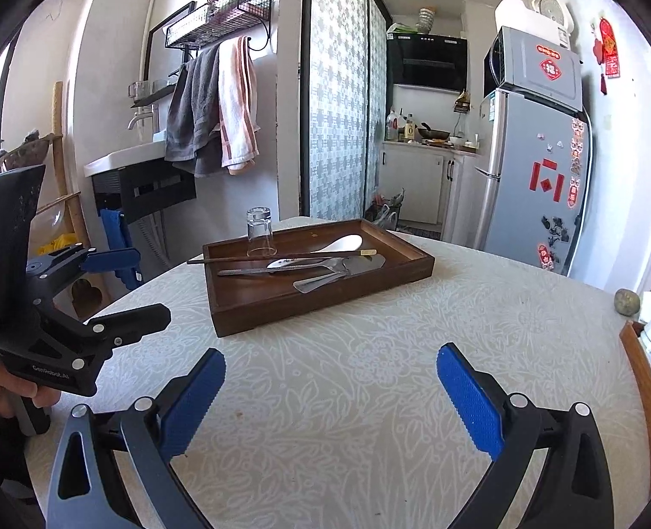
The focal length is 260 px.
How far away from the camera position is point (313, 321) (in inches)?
10.20

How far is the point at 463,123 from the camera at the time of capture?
6.410ft

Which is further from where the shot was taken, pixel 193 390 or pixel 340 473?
pixel 340 473

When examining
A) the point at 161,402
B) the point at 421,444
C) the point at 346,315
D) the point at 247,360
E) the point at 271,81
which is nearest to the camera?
the point at 161,402

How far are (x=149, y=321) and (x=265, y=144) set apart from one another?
0.719m

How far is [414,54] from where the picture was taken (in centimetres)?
180.0

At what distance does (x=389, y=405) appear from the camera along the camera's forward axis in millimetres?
170

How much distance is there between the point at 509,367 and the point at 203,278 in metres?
0.377

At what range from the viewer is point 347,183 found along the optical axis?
1501 mm

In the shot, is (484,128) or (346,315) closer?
(346,315)

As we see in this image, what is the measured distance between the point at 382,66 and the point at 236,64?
1.984 metres

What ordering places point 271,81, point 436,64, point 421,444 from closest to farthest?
1. point 421,444
2. point 271,81
3. point 436,64

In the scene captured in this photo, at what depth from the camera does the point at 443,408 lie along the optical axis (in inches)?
6.39

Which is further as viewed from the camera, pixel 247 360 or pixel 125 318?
pixel 247 360

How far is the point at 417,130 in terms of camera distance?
2016 mm

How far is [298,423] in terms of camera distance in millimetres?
158

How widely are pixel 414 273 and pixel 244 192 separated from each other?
2.259 ft

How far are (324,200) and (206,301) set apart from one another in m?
1.022

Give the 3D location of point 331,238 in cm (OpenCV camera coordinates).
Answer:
(1.0, -4.2, 42.4)

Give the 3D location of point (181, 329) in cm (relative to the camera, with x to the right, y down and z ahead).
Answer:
(-15.1, 6.7, 24.0)

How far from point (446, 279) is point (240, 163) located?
23.02 inches

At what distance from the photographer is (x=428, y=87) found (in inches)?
75.82

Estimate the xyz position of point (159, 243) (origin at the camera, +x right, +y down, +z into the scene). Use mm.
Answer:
(-790, -105, 1069)
